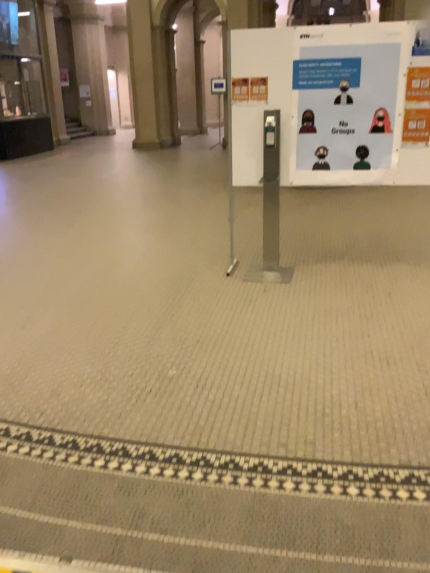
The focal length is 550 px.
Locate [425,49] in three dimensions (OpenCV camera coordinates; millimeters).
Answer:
(1561, -1759, 4028)

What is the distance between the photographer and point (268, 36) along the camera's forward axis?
13.7 feet

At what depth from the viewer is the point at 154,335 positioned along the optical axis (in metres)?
3.62

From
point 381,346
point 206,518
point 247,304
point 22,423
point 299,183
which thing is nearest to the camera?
point 206,518

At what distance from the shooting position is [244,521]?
2.05 meters

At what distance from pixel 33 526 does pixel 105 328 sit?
71.1 inches

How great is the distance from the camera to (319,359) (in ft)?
10.7

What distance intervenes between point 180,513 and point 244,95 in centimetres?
328

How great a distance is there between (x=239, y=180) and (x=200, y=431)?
97.8 inches

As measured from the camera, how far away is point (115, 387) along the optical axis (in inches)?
118

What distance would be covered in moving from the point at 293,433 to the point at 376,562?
772 mm

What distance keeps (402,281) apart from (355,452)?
7.91ft

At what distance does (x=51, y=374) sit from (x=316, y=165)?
104 inches

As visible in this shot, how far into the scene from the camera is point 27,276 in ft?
15.3

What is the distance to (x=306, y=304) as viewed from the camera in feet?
13.4

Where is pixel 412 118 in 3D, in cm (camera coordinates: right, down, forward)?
(151, -128, 417)

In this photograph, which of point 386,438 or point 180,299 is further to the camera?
point 180,299

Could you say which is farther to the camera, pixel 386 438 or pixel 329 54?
pixel 329 54

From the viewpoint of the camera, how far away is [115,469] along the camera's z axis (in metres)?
2.36

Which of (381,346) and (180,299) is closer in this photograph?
(381,346)

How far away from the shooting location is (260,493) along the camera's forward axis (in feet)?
7.21

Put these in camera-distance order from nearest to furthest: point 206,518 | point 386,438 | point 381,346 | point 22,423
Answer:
point 206,518 < point 386,438 < point 22,423 < point 381,346

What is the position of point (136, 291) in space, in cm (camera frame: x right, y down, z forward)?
(-62, 4, 432)
